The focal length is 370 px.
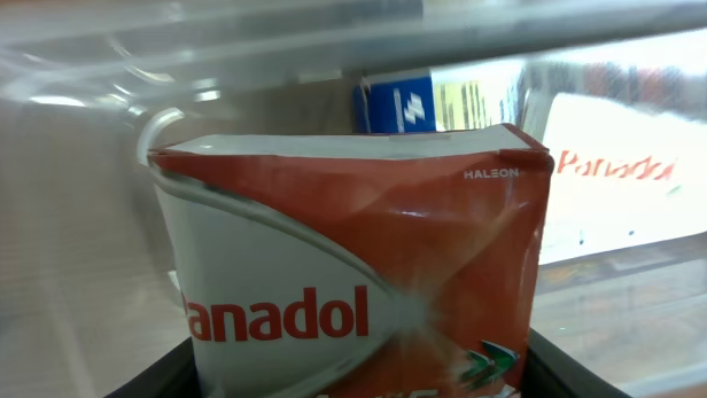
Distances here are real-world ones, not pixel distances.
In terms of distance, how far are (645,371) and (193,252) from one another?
0.305 m

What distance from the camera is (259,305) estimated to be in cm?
6.3

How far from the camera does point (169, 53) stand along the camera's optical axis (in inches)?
6.69

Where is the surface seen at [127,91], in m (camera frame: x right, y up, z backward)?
(-0.104, 0.050, -0.171)

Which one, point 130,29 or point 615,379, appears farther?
point 615,379

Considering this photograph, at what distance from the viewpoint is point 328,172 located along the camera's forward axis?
6.0 cm

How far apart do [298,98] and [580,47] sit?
0.430ft

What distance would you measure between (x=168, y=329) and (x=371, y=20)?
18.8 cm

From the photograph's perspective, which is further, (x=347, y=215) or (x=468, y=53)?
(x=468, y=53)

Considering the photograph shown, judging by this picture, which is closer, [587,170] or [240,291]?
[240,291]

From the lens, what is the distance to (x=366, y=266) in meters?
0.062

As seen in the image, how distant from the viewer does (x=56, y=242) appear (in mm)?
179

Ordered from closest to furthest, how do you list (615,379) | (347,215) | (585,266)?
(347,215)
(585,266)
(615,379)

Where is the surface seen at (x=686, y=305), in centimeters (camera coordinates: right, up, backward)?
(21.5, -6.9, -23.7)

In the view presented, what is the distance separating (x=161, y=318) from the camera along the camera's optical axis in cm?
19.3

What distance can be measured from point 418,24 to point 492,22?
3.9 cm

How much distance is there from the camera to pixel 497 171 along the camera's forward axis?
2.38 inches

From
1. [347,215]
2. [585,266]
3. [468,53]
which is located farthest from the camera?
[585,266]

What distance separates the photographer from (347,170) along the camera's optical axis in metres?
0.060

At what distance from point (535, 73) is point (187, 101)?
0.159 m

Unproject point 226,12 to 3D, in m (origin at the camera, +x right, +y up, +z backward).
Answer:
(-0.058, 0.086, -0.170)

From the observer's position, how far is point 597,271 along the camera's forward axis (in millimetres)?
222

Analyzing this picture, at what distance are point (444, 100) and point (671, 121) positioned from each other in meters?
0.090
